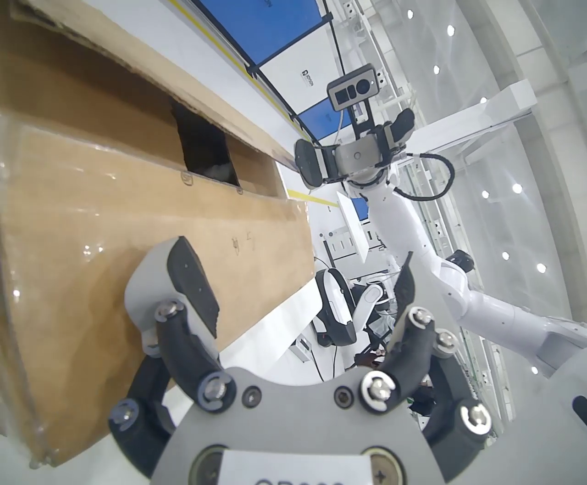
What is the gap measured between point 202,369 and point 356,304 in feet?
7.40

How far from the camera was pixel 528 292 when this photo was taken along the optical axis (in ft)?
15.62

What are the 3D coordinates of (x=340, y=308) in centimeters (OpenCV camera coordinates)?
(37.5, 58.3, 195.1)

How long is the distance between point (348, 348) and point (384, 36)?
632.0 cm

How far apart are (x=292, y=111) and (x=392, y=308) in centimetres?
331.5

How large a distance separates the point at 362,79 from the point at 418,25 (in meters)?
6.59

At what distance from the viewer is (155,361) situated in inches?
3.05

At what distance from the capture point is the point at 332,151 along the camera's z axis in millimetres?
288

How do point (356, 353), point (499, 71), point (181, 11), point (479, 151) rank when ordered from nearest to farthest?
point (181, 11), point (356, 353), point (499, 71), point (479, 151)

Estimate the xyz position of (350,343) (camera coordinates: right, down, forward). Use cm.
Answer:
(47.0, 91.6, 198.4)

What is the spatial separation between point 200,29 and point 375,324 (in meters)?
3.31

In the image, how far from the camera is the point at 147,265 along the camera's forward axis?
8.6cm

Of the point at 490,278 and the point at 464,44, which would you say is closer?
the point at 464,44

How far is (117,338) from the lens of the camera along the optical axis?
9.2 cm

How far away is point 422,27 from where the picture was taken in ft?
14.28

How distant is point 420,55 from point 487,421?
692.2 cm

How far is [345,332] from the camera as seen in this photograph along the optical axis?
6.295 ft

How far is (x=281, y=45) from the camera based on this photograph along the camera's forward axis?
7.853ft

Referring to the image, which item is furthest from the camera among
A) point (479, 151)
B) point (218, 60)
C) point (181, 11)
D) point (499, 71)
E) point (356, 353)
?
point (479, 151)

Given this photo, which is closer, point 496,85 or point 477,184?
point 496,85

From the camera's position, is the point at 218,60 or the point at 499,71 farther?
the point at 499,71

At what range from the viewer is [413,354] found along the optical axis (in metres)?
0.07

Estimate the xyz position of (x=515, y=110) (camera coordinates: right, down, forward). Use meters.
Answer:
(3.611, -2.208, 3.316)
